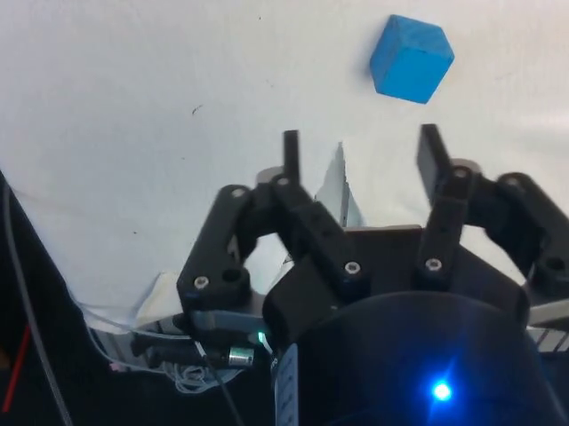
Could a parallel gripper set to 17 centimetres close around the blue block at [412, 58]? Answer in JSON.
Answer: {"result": true}
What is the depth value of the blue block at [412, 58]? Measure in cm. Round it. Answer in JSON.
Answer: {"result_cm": 45}
